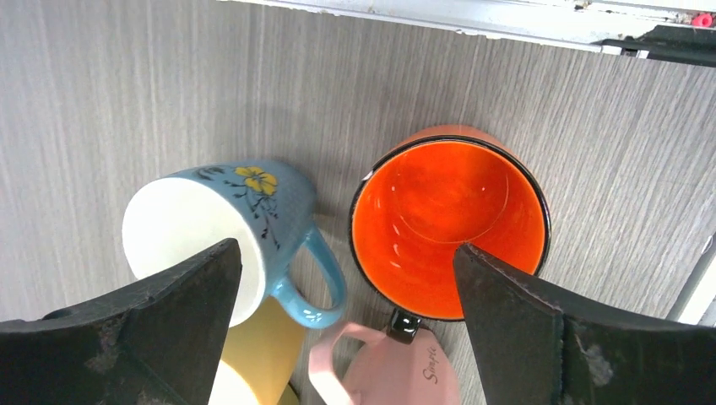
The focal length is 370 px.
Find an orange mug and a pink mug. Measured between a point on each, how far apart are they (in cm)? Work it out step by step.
Orange mug: pixel (448, 193), depth ≈ 23.7 cm
Pink mug: pixel (398, 373), depth ≈ 21.6 cm
Difference in the image plane ≈ 11.3 cm
Depth difference = 23.7 − 21.6 = 2.1 cm
Straight-line distance = √(difference in the image plane² + depth difference²) = √(11.3² + 2.1²) = 11.5 cm
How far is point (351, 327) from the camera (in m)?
0.222
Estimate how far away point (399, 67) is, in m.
0.224
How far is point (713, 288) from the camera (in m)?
0.215
